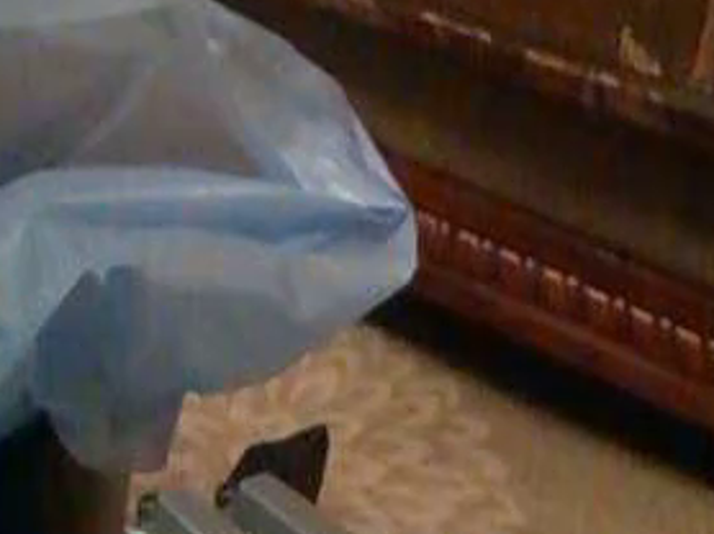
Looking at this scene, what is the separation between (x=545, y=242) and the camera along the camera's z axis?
0.71 meters

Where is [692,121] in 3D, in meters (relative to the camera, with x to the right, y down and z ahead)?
(0.235, -0.076, 0.554)

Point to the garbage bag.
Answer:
(34,188)

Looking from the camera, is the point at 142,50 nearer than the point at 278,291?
No

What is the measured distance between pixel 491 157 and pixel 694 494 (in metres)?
0.30

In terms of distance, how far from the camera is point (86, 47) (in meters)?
0.26

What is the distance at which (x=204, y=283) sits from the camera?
0.18 meters

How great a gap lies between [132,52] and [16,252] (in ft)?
0.29

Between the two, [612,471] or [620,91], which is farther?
[612,471]

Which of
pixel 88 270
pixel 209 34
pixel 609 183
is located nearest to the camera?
pixel 88 270

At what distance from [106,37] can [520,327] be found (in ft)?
1.71

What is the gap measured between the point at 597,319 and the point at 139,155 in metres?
0.52

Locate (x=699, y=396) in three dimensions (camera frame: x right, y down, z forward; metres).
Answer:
(0.284, 0.081, 0.665)

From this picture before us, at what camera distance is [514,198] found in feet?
2.37

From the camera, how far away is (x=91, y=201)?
0.20m

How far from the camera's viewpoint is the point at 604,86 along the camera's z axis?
0.57 meters

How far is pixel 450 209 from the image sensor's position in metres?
0.74

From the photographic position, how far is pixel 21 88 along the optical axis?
265 mm
